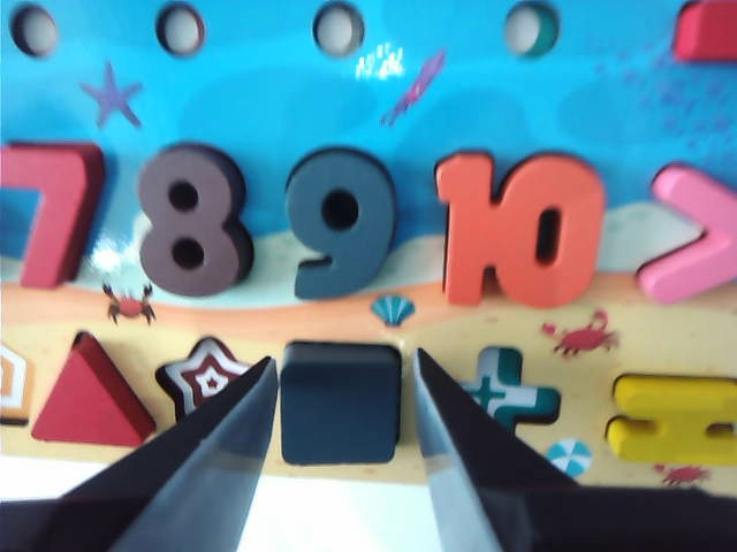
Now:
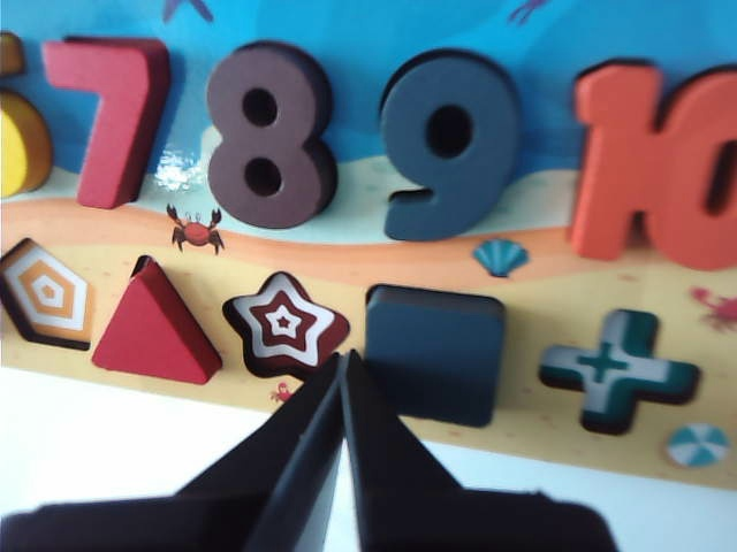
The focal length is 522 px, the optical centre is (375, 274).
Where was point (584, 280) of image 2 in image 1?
[462, 323]
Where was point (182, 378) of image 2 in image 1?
[118, 443]
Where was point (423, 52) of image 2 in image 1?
[316, 148]
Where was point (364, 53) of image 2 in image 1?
[269, 152]
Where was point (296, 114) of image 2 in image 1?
[214, 201]
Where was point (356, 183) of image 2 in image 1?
[269, 255]
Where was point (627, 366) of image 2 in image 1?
[504, 395]
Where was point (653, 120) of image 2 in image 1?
[492, 196]
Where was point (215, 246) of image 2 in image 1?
[148, 317]
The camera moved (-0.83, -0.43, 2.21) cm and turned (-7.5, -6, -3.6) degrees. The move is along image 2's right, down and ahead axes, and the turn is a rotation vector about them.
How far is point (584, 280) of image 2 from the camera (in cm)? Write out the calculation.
Match in image 1: (462, 323)
Lens distortion: small
Without the rotation = (462, 323) rotated by (7.5, 6, 3.6) degrees = (518, 262)
Disparity in x = 518 - 584 = -66 px
Pixels from centre = 518 - 375 = 143 px
Depth = (focal length * move right - pixels from centre * move ahead) / disparity = (522 * (-0.83) - 143 * 2.21) / (-66) = (-433.26 - 316.03) / (-66) = -749.29 / (-66) = 11.4 cm
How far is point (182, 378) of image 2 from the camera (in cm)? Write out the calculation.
Match in image 1: (118, 443)
Lens distortion: small
Without the rotation = (118, 443) rotated by (7.5, 6, 3.6) degrees = (182, 351)
Disparity in y = 351 - 378 = -27 px
Pixels from centre = 351 - 274 = 77 px
Depth = (focal length * move down - pixels from centre * move ahead) / disparity = (522 * (-0.43) - 77 * 2.21) / (-27) = (-224.46 - 170.17) / (-27) = -394.63 / (-27) = 14.6 cm
